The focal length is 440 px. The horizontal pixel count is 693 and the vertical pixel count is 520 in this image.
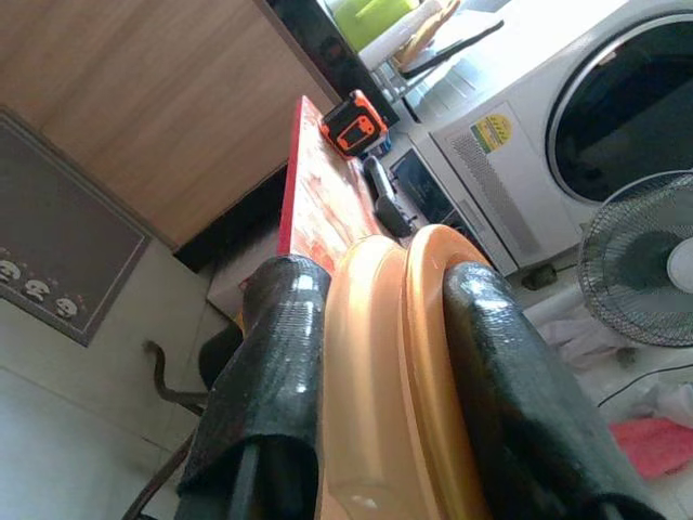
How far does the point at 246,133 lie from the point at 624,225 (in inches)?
34.36

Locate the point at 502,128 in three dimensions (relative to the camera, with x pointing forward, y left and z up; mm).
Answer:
(1041, -361, 313)

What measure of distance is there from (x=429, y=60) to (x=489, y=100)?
18.6 cm

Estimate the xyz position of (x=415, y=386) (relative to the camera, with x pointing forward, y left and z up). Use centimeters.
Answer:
(7.0, -1.0, -2.0)

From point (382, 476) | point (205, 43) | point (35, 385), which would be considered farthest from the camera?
point (205, 43)

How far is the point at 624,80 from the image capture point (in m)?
1.013

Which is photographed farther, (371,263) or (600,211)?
(600,211)

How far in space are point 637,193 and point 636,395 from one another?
501mm

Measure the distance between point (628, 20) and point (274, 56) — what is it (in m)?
0.768

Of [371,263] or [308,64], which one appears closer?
[371,263]

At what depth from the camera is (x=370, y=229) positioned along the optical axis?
65.4 cm

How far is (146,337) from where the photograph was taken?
1.076 meters

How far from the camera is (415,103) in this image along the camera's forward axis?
1.223 metres

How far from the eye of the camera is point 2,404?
779 millimetres

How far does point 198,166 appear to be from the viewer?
3.741 ft

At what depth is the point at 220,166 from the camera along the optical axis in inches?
45.13

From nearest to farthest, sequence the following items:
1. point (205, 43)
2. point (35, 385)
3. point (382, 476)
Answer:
point (382, 476), point (35, 385), point (205, 43)

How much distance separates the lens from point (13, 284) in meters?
0.885

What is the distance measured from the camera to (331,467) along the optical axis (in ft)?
0.224

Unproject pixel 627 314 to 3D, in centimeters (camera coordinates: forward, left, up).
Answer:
(86.6, -54.7, -10.8)

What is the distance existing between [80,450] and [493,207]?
1070 mm

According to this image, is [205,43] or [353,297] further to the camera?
[205,43]

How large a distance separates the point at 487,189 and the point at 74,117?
1.025 m
